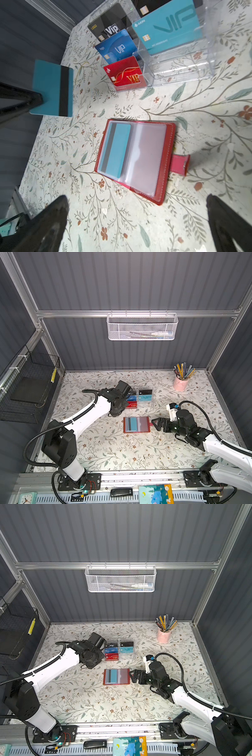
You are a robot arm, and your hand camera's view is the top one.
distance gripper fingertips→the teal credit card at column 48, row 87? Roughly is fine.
21 centimetres
